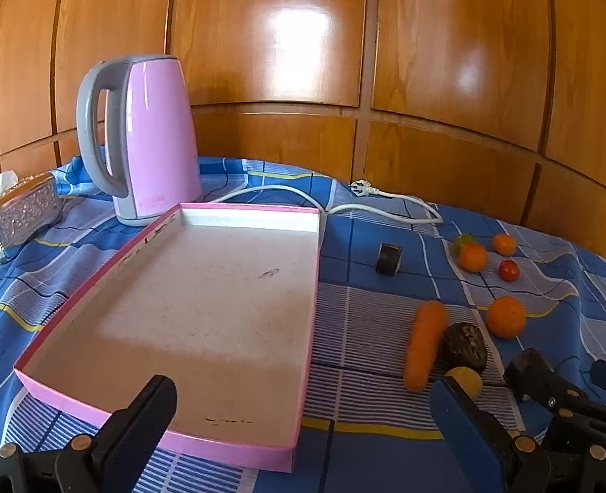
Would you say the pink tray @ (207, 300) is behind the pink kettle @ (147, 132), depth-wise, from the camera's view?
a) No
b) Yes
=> a
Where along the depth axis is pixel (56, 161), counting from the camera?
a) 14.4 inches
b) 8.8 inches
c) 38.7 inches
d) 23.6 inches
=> d
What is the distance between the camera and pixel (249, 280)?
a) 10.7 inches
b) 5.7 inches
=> a
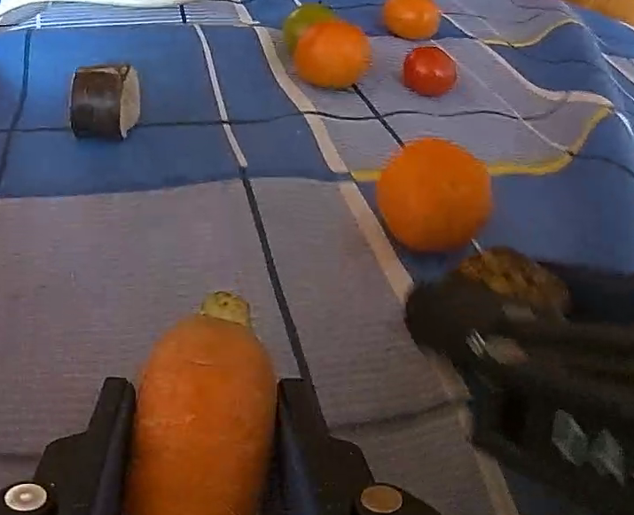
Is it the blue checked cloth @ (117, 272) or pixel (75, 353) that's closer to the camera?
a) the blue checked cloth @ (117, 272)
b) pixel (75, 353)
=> b
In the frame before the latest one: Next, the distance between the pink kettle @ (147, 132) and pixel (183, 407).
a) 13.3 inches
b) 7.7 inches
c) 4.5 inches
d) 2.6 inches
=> a
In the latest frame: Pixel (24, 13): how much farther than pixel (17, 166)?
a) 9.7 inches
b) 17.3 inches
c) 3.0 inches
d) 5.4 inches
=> c
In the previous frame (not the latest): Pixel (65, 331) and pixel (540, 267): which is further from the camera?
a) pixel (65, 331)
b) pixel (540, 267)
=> b
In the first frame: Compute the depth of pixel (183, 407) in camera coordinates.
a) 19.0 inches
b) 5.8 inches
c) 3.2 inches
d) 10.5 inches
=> b
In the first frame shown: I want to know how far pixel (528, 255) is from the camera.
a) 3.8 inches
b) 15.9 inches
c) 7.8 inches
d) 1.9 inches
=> b
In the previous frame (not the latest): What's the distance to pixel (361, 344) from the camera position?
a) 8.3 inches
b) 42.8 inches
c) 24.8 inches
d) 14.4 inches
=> a
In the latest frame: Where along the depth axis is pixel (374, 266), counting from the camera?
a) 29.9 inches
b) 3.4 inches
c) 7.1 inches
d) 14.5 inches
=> c
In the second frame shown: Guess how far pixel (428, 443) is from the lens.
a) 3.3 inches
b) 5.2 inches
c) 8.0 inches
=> b
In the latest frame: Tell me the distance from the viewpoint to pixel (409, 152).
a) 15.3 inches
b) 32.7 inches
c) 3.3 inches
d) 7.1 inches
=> d
